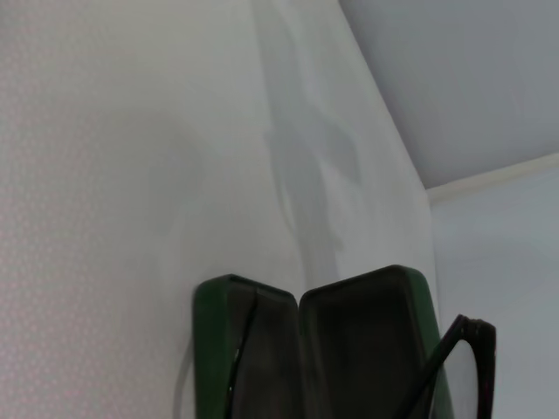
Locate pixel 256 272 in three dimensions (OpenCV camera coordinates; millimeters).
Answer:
(-14, 30, 252)

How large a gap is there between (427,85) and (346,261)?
1.027 ft

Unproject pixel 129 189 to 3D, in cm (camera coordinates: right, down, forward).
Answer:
(-5.7, -0.8, 19.3)

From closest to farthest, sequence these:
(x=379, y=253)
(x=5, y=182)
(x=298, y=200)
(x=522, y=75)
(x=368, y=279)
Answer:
(x=5, y=182) → (x=368, y=279) → (x=298, y=200) → (x=379, y=253) → (x=522, y=75)

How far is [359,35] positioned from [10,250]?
48.1 centimetres

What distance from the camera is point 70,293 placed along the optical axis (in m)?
0.16

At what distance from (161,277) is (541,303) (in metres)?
0.43

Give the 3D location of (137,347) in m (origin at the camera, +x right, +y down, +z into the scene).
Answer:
(-0.049, 0.045, 0.176)

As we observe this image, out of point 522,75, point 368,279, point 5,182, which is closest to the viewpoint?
point 5,182

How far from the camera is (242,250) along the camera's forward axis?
248mm

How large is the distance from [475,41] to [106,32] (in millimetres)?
457

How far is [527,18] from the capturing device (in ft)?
1.77

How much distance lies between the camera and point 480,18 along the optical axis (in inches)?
21.36

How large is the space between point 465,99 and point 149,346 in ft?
1.71

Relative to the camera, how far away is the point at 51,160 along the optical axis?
0.17 meters

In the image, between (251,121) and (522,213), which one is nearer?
(251,121)

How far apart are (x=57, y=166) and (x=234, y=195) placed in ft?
0.33

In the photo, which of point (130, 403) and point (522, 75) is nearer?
point (130, 403)

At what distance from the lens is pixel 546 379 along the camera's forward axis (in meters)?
0.46

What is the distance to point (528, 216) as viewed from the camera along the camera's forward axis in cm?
58.5

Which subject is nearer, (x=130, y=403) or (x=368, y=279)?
(x=130, y=403)

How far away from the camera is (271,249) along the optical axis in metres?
0.27

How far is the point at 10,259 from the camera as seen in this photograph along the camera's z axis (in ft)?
0.48
